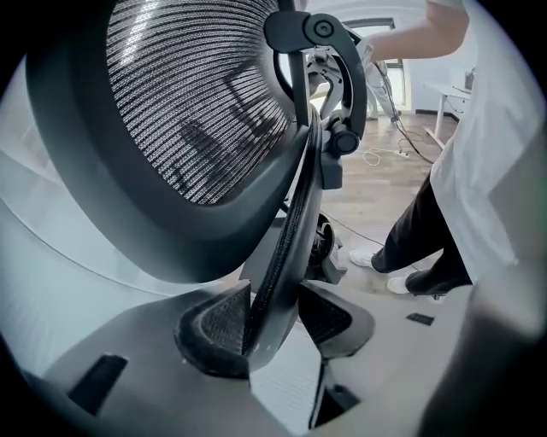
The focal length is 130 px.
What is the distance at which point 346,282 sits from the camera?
856 mm

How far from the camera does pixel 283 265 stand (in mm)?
86

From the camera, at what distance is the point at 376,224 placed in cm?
96.2

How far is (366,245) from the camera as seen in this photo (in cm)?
92.5

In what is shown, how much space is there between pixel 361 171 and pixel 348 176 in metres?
0.182

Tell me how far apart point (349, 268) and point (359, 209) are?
56.6 centimetres

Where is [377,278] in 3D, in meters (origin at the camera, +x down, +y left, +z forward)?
(0.463, -0.766, 0.760)

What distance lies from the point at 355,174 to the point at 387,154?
1.946ft

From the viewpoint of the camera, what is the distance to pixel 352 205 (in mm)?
1157

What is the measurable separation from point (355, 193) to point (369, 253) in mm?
632

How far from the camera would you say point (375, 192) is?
109.8 centimetres

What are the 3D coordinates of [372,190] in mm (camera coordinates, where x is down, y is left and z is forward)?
(-269, -996, 1125)

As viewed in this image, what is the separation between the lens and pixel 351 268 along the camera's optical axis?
2.930 ft

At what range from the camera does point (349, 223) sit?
3.573ft

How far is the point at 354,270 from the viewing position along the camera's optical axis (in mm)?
873

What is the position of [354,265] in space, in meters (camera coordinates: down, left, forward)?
(0.390, -0.629, 0.893)

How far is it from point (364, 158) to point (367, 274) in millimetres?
1374
